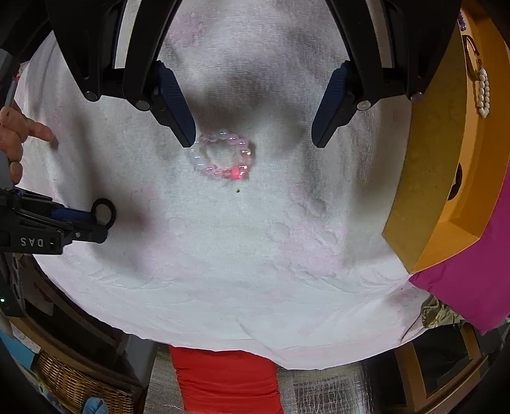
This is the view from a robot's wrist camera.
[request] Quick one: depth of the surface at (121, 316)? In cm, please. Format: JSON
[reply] {"answer_cm": 33.5}
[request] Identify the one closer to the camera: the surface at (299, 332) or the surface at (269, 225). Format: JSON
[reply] {"answer": "surface at (269, 225)"}
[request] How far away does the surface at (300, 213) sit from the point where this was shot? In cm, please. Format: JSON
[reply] {"answer_cm": 17.2}
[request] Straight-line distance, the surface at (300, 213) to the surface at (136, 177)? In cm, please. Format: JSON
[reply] {"answer_cm": 15.1}
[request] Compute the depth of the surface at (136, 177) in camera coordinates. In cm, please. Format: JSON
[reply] {"answer_cm": 15.1}
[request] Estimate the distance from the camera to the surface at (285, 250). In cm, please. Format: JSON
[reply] {"answer_cm": 19.3}
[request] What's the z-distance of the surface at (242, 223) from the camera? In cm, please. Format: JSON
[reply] {"answer_cm": 17.8}
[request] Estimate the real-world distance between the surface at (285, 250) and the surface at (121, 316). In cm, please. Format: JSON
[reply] {"answer_cm": 46.8}
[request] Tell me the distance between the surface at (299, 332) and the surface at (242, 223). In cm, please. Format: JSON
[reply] {"answer_cm": 30.7}
